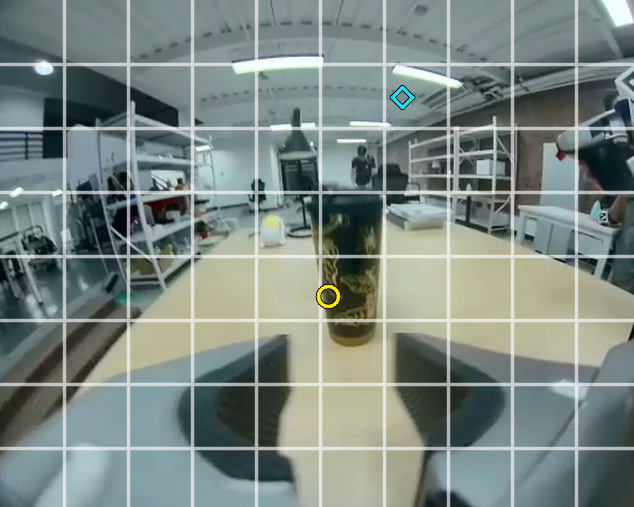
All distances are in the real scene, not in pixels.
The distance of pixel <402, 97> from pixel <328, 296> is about 189.4 inches.
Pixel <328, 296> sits 8.7 inches from the camera.
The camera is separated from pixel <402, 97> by 124.5 inches.
